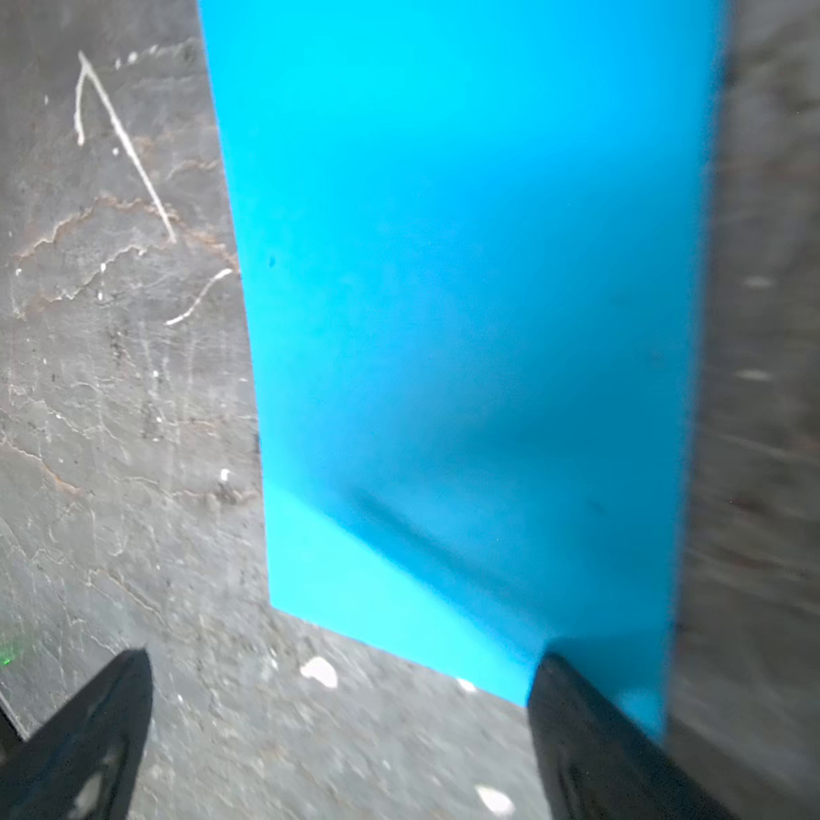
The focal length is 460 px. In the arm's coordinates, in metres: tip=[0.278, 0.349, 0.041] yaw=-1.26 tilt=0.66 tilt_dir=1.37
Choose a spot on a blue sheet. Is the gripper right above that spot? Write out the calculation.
Blue sheet: at (467, 155)
Where the gripper would land: (394, 609)
Error right in the picture ~ 0.016 m
Error up in the picture ~ 0.096 m
Picture right, in the arm's axes = (cos(yaw), sin(yaw)) = (cos(-1.26), sin(-1.26)) = (0.306, -0.952)
Picture up, in the arm's axes = (-sin(yaw), cos(yaw)) = (0.952, 0.306)
Move = error right * picture right + error up * picture up = 0.016 * (0.306, -0.952) + 0.096 * (0.952, 0.306) = (0.096, 0.014) m
Target = tip + move = (0.278, 0.349) + (0.096, 0.014) = (0.374, 0.363) m
Distance to move = sqrt(0.096**2 + 0.014**2) = 0.097 m
Lined up (within 0.02 m)? 0.097 >= 0.02, so no
